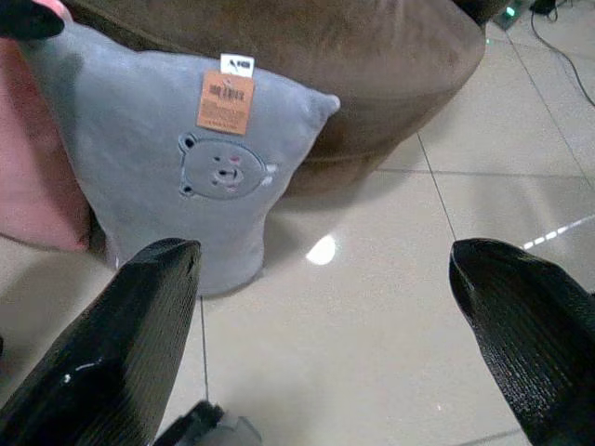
Q: From the camera, how far is the grey pillow at (187,177)? Use centimetres. Leave out the unit.
A: 36.7
Q: Depth reading at the spot at pixel (275,314)? Use centimetres. Leave out the unit.
A: 64.2
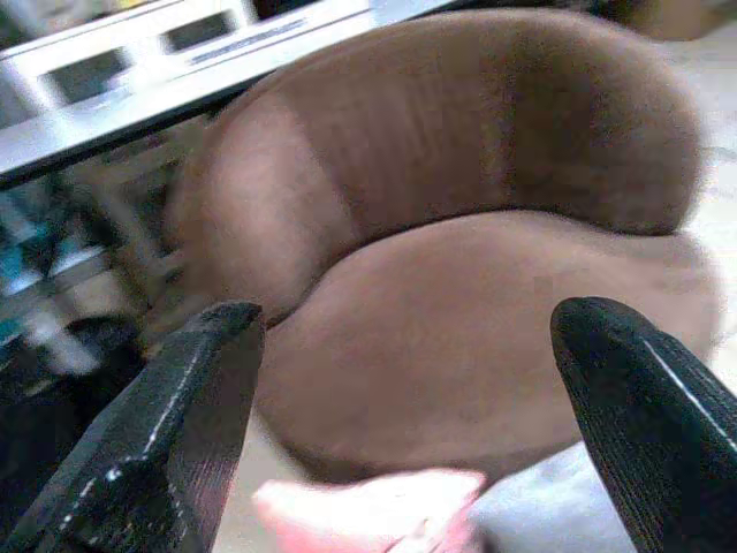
Q: From the camera, how far is the pink pillow at (369,513)? Use centimetres. Leave out the unit.
A: 55.1
Q: Depth reading at the spot at pixel (681,180)? Use centimetres. Leave out the unit.
A: 72.8
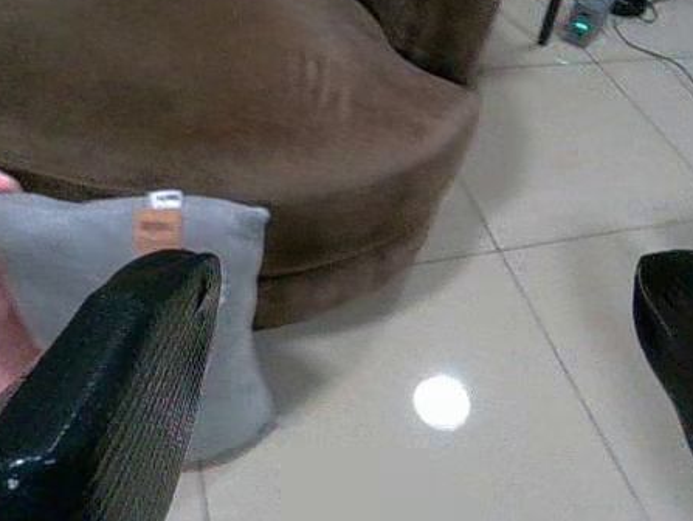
Q: From the camera, how far is the spot at pixel (557,296)? Use centimetres. Leave out the unit.
A: 106.0
Q: Depth reading at the grey pillow at (234,368)? Use centimetres. Leave out the unit.
A: 73.6
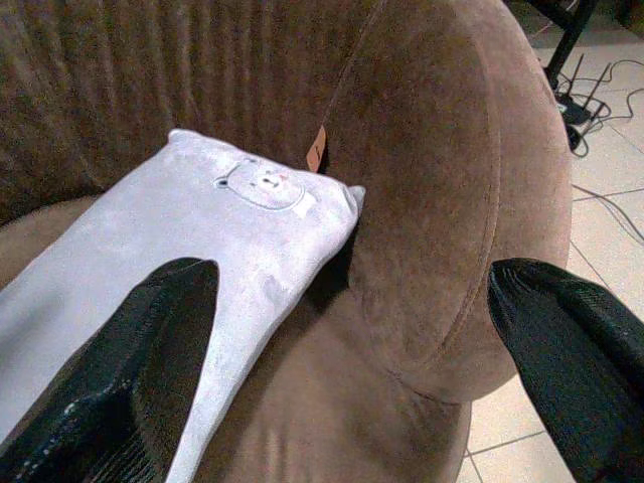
Q: From the camera, how far is the spot at pixel (190,393)? Use centimetres. Leave out the unit.
A: 8.5
Q: Depth reading at the pillow at (201,231)? Use centimetres. Leave out the unit.
A: 37.8
